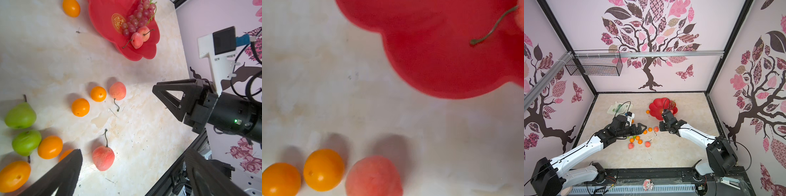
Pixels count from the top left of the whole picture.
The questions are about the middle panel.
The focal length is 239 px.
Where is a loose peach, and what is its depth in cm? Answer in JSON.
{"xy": [373, 185], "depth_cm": 16.2}
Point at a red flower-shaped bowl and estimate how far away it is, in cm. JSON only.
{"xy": [439, 32], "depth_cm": 19.2}
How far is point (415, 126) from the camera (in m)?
0.199
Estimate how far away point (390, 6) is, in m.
0.189
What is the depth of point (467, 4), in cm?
19.7
